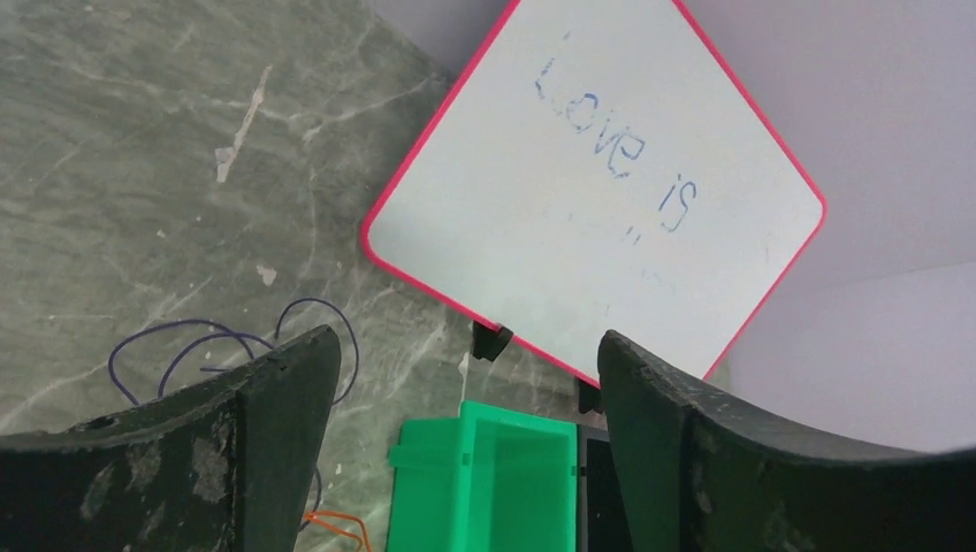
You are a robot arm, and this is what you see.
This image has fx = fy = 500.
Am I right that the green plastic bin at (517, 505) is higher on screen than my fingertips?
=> Nope
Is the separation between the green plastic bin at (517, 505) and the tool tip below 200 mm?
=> Nope
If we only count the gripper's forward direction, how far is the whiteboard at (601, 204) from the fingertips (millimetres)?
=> Approx. 236 mm
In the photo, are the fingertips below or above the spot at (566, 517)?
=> Above
